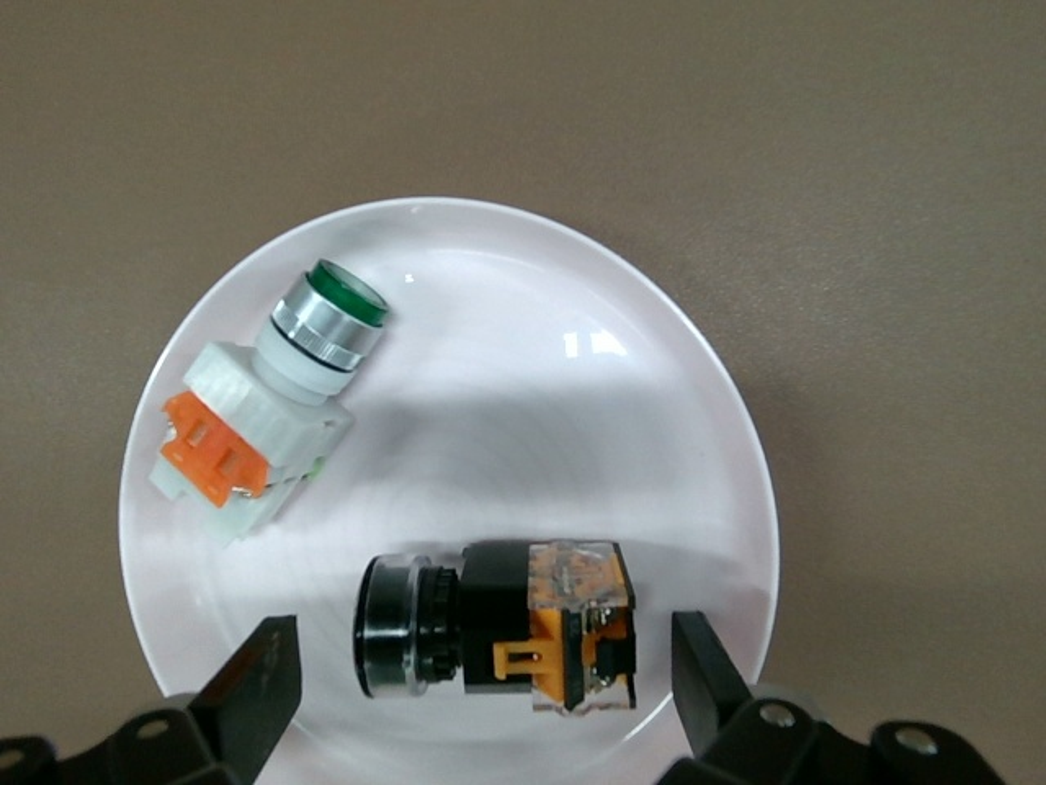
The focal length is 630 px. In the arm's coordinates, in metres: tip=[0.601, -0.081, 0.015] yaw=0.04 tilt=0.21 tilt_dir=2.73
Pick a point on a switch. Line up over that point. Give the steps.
Switch: at (491, 641)
Spot straight below the gripper: (485, 625)
Gap right in the image ≈ 0.005 m
Gap up in the image ≈ 0.002 m
Image right, in the arm's axes = (cos(yaw), sin(yaw)) = (cos(0.04), sin(0.04)) = (0.999, 0.040)
Image up, in the arm's axes = (-sin(yaw), cos(yaw)) = (-0.040, 0.999)
Move = gap right * image right + gap up * image up = 0.005 * (0.999, 0.040) + 0.002 * (-0.040, 0.999) = (0.005, 0.002) m
New position = tip + move = (0.601, -0.081) + (0.005, 0.002) = (0.606, -0.079) m
Length of the move = sqrt(0.005^2 + 0.002^2) = 0.005 m
Lined up to begin with (within 0.02 m)? 0.005 < 0.02, so yes
